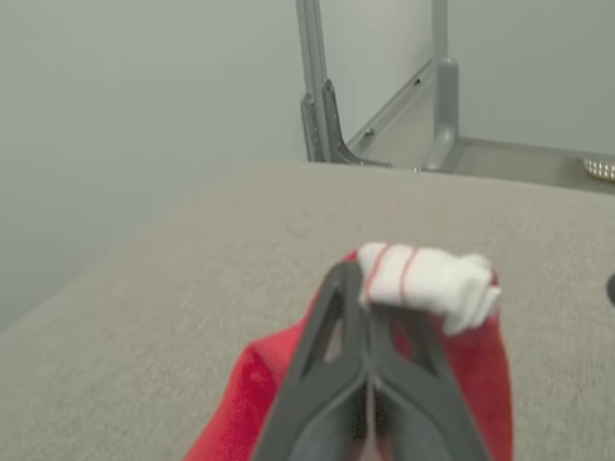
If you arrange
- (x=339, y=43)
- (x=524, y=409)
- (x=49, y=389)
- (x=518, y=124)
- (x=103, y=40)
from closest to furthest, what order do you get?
(x=524, y=409)
(x=49, y=389)
(x=103, y=40)
(x=518, y=124)
(x=339, y=43)

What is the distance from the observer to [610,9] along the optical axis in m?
0.789

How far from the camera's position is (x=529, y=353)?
0.351 metres

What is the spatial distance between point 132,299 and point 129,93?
43.2 centimetres

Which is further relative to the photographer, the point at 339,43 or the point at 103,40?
the point at 339,43

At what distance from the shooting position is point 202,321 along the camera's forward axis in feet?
1.360

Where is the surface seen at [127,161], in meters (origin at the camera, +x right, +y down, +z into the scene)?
(-0.228, -0.089, 0.825)

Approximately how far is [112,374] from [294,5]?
2.820ft

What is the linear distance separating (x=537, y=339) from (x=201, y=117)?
2.226 feet

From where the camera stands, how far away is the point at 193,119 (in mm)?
915

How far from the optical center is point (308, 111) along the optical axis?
45.75 inches

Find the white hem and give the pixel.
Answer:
(425, 281)

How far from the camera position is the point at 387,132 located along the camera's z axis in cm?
150.5

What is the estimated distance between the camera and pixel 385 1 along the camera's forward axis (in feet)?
4.468

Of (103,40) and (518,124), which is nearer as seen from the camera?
(103,40)

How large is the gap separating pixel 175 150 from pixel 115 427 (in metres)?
0.613

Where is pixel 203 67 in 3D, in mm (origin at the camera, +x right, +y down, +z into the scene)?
(-148, -237, 915)

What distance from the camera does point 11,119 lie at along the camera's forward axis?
0.681 metres
